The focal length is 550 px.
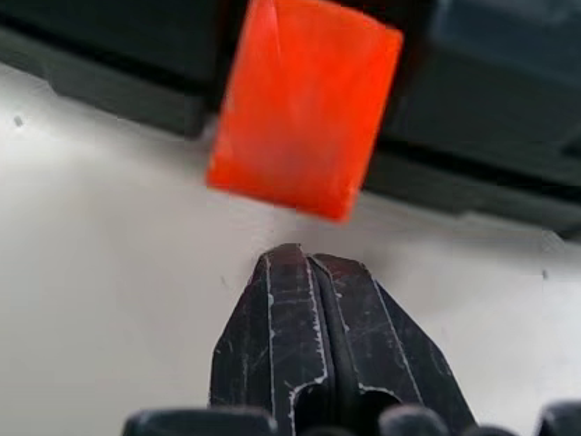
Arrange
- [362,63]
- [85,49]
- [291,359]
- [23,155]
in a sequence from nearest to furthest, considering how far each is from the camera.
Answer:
[291,359]
[362,63]
[85,49]
[23,155]

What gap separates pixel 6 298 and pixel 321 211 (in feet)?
0.256

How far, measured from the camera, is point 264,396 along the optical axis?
62mm

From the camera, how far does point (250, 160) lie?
0.091 meters

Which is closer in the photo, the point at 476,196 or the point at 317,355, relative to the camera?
the point at 317,355

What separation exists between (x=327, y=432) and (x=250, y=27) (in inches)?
2.46

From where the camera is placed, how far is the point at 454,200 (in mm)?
132

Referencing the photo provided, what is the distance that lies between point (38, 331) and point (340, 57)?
87 millimetres

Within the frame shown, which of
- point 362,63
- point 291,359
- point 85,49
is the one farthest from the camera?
point 85,49

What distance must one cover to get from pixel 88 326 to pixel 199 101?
0.056 m

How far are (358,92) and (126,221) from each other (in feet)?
0.223

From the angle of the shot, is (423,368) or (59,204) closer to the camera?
(423,368)

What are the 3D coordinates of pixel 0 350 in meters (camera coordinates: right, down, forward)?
(-0.064, 0.029, 0.118)

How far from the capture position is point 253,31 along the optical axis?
0.295ft

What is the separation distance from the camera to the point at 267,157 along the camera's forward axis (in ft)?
0.298

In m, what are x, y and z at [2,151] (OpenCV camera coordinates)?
(-0.070, -0.016, 0.133)

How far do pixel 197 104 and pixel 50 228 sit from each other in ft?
0.152

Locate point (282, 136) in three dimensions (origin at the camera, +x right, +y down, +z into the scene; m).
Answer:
(-0.001, -0.013, 0.090)

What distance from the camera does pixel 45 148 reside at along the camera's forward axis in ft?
0.444

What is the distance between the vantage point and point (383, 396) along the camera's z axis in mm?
63

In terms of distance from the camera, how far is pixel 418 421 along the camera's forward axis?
5.9 cm

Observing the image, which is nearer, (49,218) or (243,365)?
(243,365)

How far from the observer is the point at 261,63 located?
0.090 meters
